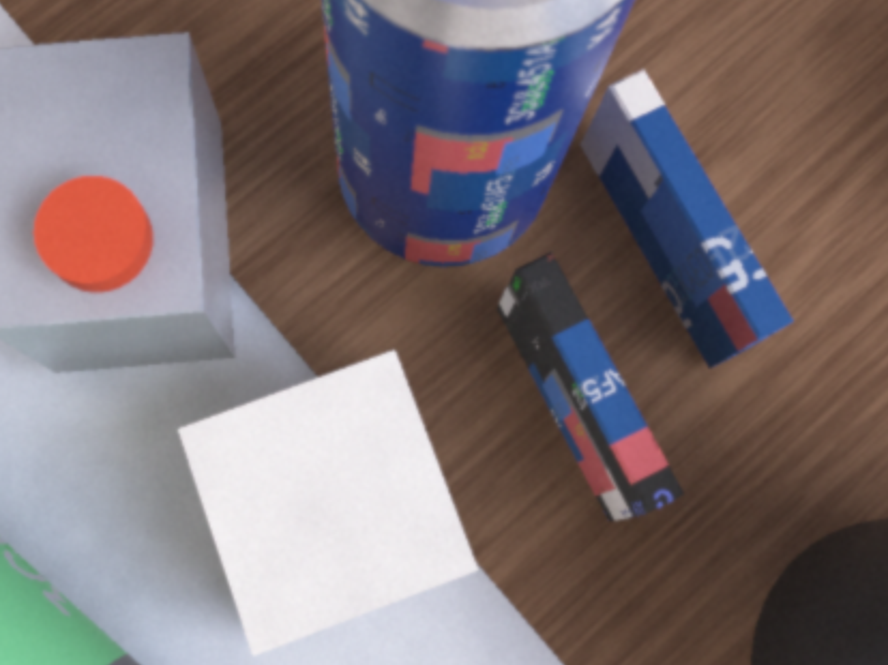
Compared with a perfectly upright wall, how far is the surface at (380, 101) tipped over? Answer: 0 degrees.
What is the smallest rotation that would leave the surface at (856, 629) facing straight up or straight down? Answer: 89 degrees.
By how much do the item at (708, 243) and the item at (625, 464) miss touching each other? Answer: 0.03 metres.
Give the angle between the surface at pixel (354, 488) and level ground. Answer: 0 degrees.
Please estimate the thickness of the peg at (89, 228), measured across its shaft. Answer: 0.02 metres.
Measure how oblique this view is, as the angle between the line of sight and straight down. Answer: 12 degrees.
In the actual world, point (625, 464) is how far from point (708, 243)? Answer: 0.05 metres.
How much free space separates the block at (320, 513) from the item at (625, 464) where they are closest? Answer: 0.03 metres.
